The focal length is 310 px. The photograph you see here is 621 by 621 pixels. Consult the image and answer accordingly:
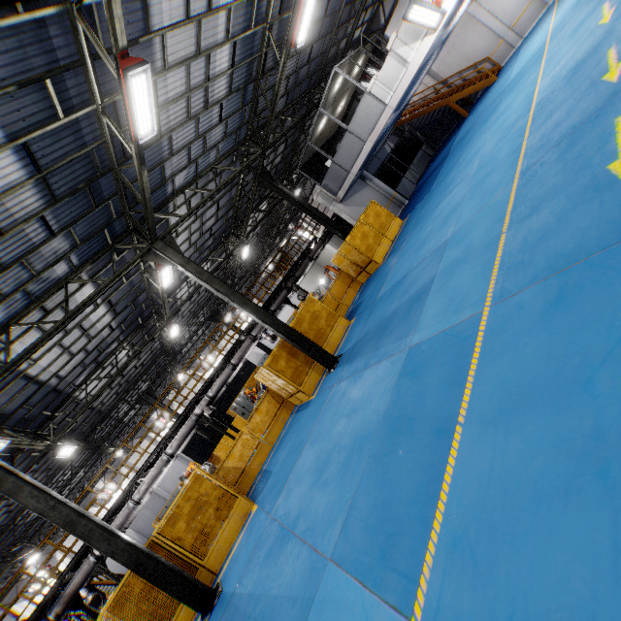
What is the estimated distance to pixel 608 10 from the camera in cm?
830

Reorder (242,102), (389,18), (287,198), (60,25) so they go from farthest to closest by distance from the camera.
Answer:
(389,18) → (287,198) → (242,102) → (60,25)

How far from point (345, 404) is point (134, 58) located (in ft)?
28.9

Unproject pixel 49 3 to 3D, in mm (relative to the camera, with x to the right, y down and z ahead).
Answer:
(-4672, -5486, 5547)

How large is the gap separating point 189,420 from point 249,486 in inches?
187

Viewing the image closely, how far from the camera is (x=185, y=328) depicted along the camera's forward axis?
2662 centimetres

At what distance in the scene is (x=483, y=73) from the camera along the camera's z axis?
20781mm

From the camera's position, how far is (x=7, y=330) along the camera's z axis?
8922mm

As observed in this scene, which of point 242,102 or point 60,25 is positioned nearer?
point 60,25

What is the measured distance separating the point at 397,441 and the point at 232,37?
12.9 m

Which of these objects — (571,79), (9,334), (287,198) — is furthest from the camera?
(287,198)

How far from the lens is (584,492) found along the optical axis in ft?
7.51

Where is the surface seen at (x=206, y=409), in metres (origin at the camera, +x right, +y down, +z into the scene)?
(-5.15, 4.91, 15.33)

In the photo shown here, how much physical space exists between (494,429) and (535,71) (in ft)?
47.7

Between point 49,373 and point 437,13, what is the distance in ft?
66.2

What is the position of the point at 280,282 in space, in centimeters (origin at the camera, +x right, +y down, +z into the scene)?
(-194, -181, 2036)

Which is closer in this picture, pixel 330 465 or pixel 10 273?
pixel 330 465

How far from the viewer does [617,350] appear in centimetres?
270

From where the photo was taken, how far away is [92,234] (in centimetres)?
993

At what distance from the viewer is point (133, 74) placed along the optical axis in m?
6.06

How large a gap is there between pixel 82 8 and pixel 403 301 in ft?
31.3

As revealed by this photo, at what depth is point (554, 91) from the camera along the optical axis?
824cm
